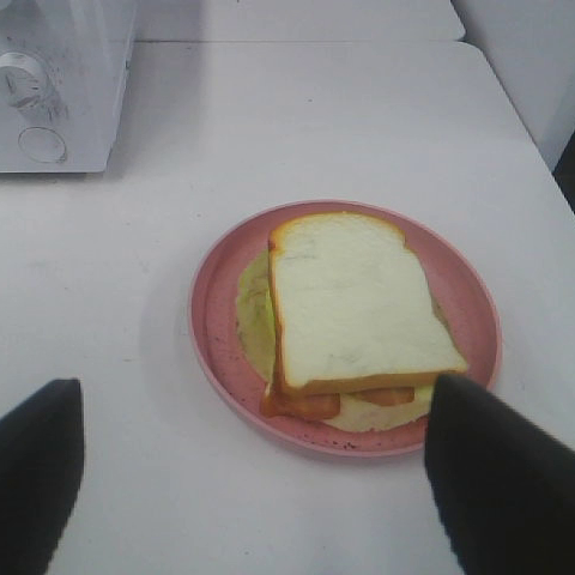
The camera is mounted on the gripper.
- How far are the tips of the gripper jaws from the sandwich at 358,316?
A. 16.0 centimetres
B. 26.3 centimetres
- B
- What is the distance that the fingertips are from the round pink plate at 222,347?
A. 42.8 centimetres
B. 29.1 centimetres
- B
